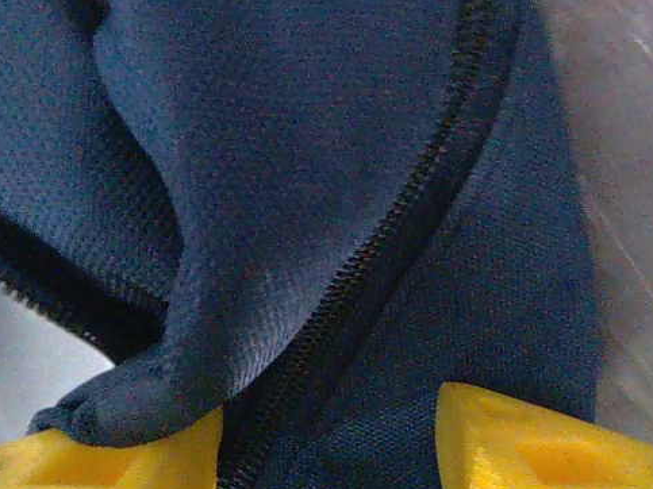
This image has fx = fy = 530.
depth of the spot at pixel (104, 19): 0.069 metres
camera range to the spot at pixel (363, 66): 0.076 metres
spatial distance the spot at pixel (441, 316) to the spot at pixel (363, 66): 0.043 metres
